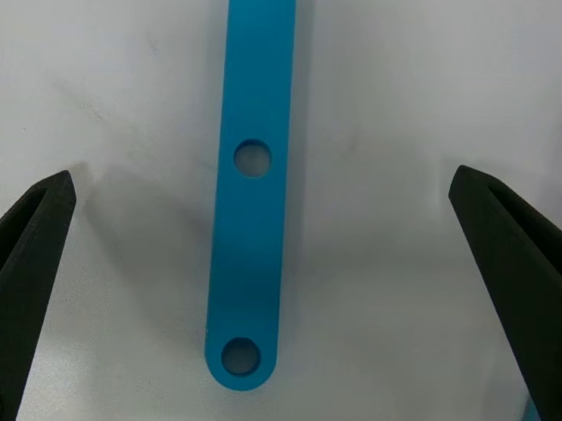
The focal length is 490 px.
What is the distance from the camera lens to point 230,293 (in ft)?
0.408

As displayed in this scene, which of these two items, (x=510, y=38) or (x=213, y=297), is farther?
(x=510, y=38)

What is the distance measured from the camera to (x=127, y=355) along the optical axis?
0.128 meters

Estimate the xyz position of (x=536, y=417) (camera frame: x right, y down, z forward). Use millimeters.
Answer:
(65, 53, 134)

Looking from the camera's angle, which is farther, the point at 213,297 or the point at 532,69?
the point at 532,69

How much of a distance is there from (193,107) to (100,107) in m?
0.026

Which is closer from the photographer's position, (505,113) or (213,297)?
(213,297)

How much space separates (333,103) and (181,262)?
0.060m

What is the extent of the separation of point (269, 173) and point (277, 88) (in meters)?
0.023

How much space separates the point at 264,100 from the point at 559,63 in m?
0.085

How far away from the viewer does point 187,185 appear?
0.436 feet

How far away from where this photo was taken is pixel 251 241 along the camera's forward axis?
0.126 meters

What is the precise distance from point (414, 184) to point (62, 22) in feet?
0.355

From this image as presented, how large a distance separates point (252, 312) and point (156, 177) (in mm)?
44

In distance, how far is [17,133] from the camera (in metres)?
0.128

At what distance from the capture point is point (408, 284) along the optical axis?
13.8cm

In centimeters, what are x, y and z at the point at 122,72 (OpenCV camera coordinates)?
(-4.4, -3.8, 13.3)

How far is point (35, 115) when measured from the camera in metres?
0.129

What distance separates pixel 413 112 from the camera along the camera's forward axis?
0.142 m

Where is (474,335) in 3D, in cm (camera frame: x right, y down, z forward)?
(5.1, 3.4, 13.9)

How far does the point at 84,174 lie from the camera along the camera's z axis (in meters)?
0.130
